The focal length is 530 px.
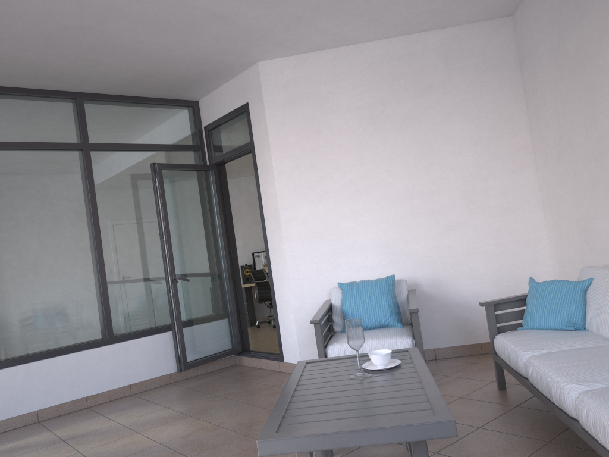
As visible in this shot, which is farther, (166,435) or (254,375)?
(254,375)

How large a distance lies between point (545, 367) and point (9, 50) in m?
4.16

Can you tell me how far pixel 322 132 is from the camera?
4.80 meters

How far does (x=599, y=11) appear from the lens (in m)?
3.14

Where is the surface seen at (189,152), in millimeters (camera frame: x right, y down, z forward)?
(-1240, -824, 5683)

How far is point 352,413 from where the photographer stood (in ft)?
6.81

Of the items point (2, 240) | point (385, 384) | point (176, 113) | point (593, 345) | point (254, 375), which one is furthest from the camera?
point (176, 113)

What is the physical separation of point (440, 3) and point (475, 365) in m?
2.91

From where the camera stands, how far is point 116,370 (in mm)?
4888

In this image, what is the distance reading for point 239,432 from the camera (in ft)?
11.3

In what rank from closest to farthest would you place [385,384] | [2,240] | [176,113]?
[385,384]
[2,240]
[176,113]

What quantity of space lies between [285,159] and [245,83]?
0.89 meters

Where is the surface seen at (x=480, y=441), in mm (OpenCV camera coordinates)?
(927, 1121, 2782)

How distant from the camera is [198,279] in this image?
532cm

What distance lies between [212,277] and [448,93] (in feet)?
9.57

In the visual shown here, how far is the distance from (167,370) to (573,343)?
3707 mm

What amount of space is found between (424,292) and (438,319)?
0.26 meters

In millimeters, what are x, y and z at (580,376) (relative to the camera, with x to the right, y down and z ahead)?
(1227, 658, 2347)

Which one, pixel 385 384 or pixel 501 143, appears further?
pixel 501 143

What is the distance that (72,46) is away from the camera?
4.01 meters

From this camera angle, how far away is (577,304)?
3220mm

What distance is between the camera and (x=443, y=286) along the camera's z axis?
4.65 metres
